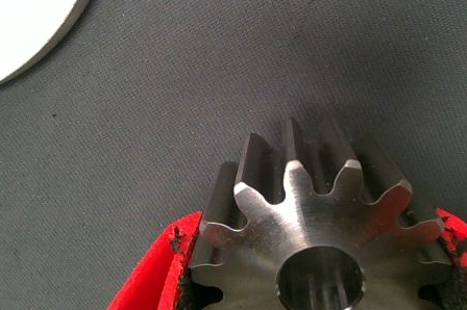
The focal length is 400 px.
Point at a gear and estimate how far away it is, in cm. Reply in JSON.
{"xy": [318, 254], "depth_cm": 7.8}
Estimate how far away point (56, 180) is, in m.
0.124
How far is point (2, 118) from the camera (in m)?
0.119
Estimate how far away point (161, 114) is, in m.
0.118
